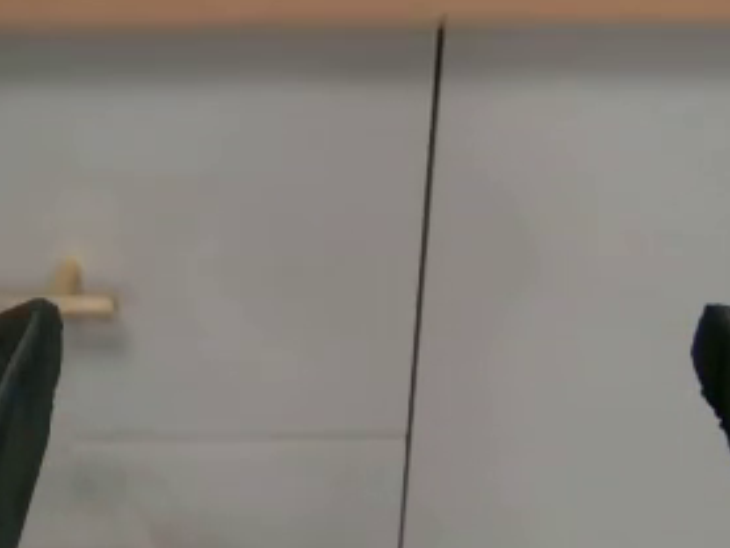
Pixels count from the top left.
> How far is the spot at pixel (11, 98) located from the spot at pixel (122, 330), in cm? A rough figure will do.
About 12 centimeters.
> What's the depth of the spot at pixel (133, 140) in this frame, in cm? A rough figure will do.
33 centimeters, roughly.
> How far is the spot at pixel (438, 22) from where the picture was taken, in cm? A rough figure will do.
I'd say 30 centimeters.
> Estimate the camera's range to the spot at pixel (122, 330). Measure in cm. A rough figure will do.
Somewhere near 39 centimeters.
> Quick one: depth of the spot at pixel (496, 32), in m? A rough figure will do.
The camera is 0.31 meters from the spot at pixel (496, 32).
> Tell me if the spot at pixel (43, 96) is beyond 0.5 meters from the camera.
no
